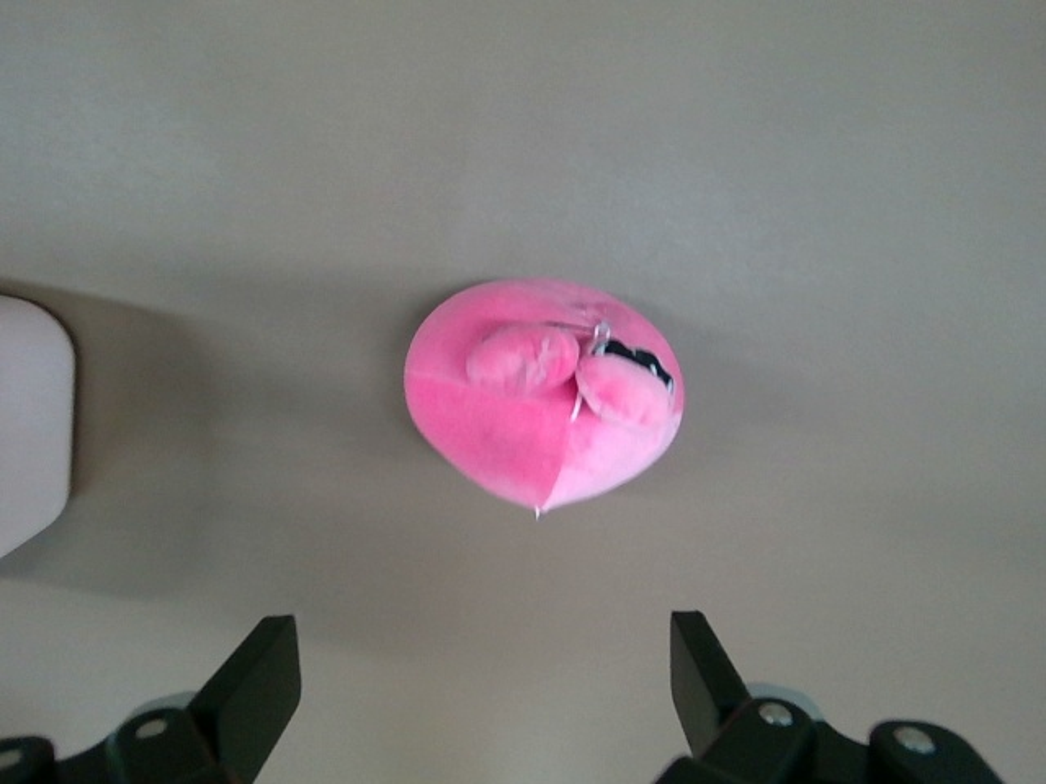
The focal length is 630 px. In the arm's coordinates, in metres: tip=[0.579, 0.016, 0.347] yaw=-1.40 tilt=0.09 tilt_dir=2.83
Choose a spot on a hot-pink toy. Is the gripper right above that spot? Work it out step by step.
Hot-pink toy: pixel (543, 384)
Going straight down, the gripper lands at: (518, 432)
Offset right in the image ~ 0.015 m
Offset up in the image ~ 0.033 m
Image right, in the arm's axes = (cos(yaw), sin(yaw)) = (cos(-1.40), sin(-1.40)) = (0.170, -0.985)
Image up, in the arm's axes = (-sin(yaw), cos(yaw)) = (0.985, 0.170)
Move = offset right * image right + offset up * image up = 0.015 * (0.170, -0.985) + 0.033 * (0.985, 0.170) = (0.035, -0.009) m
Target = tip + move = (0.579, 0.016) + (0.035, -0.009) = (0.614, 0.007) m
Length of the move = sqrt(0.035**2 + (-0.009)**2) = 0.036 m
Lined up (within 0.02 m)? 0.036 >= 0.02, so no
